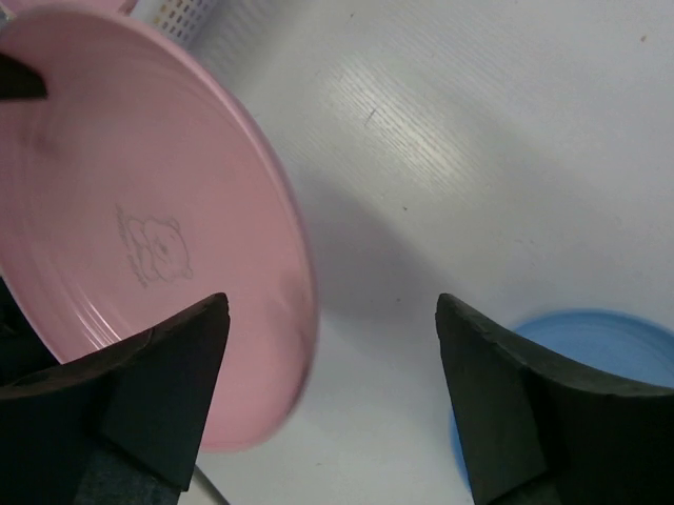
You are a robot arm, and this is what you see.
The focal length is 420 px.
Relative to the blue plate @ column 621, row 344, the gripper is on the left.
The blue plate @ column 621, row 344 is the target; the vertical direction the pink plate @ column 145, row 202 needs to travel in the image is down.
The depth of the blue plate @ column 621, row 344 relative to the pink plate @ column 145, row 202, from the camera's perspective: farther.
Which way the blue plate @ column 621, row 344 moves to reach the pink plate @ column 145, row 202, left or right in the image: left.
